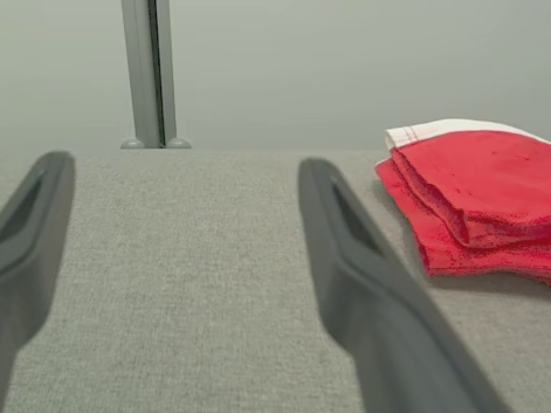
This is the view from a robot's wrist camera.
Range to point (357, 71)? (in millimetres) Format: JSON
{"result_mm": 801}

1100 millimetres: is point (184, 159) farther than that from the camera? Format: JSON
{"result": false}

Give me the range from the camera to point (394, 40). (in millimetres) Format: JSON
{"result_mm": 779}

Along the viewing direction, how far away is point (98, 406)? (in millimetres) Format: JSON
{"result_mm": 264}

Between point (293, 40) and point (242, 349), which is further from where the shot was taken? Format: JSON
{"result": "point (293, 40)"}

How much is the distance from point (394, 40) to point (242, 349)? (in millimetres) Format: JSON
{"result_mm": 594}

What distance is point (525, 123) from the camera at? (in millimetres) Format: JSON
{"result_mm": 841}

